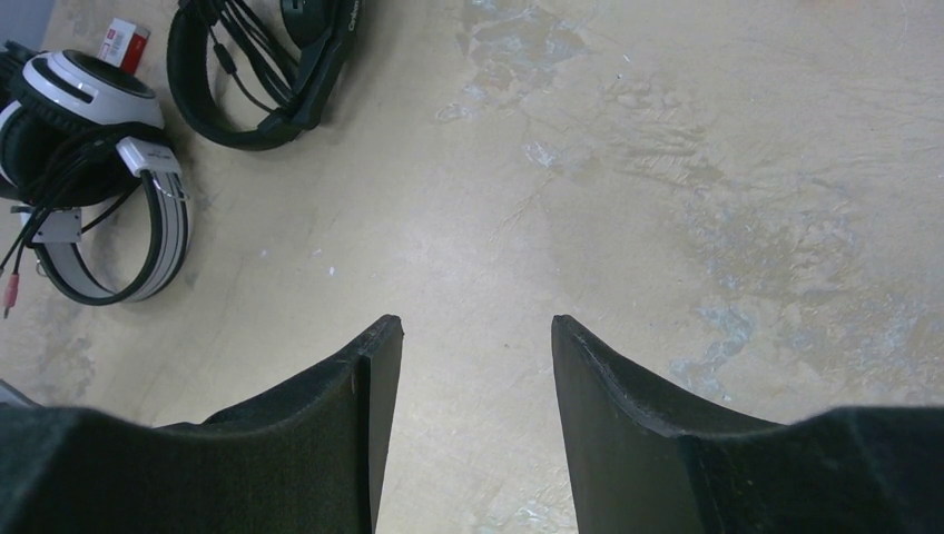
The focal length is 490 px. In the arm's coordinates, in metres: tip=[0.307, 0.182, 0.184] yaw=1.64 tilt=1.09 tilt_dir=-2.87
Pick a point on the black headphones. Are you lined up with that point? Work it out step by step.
Black headphones: at (300, 80)
Where the gripper would land if lowered straight down: (576, 339)
Offset right in the image ~ -0.189 m
Offset up in the image ~ 0.191 m
Image right, in the arm's axes = (cos(yaw), sin(yaw)) = (cos(1.64), sin(1.64)) = (-0.069, 0.998)
Image up, in the arm's axes = (-sin(yaw), cos(yaw)) = (-0.998, -0.069)
Move = offset right * image right + offset up * image up = -0.189 * (-0.069, 0.998) + 0.191 * (-0.998, -0.069) = (-0.178, -0.202) m
Goal = tip + move = (0.307, 0.182) + (-0.178, -0.202) = (0.129, -0.020) m
Length of the move = sqrt((-0.178)**2 + (-0.202)**2) = 0.269 m
Lined up (within 0.02 m)? 0.269 >= 0.02, so no
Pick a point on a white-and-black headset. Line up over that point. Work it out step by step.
White-and-black headset: at (84, 139)
Where the gripper would land if lowered straight down: (576, 339)
Offset right in the image ~ -0.370 m
Offset up in the image ~ 0.158 m
Image right, in the arm's axes = (cos(yaw), sin(yaw)) = (cos(1.64), sin(1.64)) = (-0.069, 0.998)
Image up, in the arm's axes = (-sin(yaw), cos(yaw)) = (-0.998, -0.069)
Move = offset right * image right + offset up * image up = -0.370 * (-0.069, 0.998) + 0.158 * (-0.998, -0.069) = (-0.132, -0.380) m
Goal = tip + move = (0.307, 0.182) + (-0.132, -0.380) = (0.175, -0.198) m
Length of the move = sqrt((-0.132)**2 + (-0.380)**2) = 0.402 m
Lined up before the move (within 0.02 m)? 0.402 >= 0.02, so no
